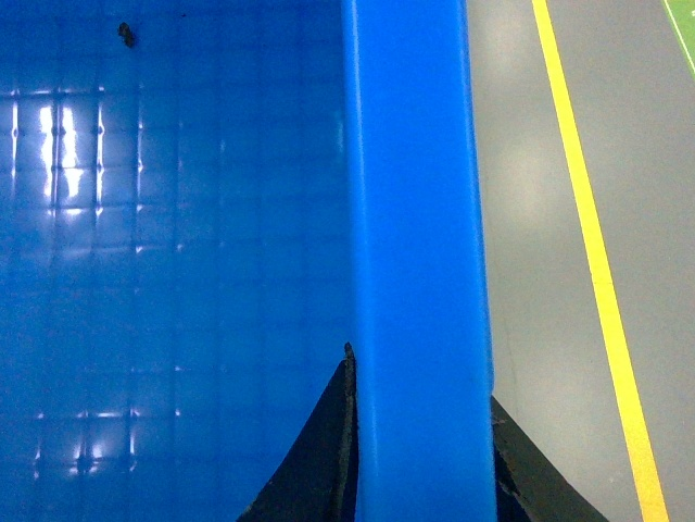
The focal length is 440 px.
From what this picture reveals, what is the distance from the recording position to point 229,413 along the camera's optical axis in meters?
0.205

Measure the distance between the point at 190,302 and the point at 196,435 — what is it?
0.206ft

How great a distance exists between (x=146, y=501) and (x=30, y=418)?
6.9 centimetres

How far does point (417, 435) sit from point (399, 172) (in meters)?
0.039

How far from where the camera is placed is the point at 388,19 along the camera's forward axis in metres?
0.068

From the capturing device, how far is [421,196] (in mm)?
66

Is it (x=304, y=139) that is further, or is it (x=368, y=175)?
(x=304, y=139)

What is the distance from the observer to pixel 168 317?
0.212 metres

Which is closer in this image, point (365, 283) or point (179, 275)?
point (365, 283)

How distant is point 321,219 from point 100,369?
0.427ft

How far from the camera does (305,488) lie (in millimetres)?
60

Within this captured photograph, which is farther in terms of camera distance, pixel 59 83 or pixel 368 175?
pixel 59 83

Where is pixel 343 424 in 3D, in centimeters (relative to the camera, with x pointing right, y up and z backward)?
(-0.2, -2.3, -6.6)

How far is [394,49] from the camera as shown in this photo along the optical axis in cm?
6.8

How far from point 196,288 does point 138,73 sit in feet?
0.397

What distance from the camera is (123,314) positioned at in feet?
0.699

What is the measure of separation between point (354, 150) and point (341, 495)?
0.051 m

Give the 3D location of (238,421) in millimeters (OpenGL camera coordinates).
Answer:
(-55, -71, -204)

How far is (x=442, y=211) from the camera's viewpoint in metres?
0.065

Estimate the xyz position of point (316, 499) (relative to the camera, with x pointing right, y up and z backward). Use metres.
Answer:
(-0.005, -0.031, -0.058)

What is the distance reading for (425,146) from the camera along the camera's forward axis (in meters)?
0.066
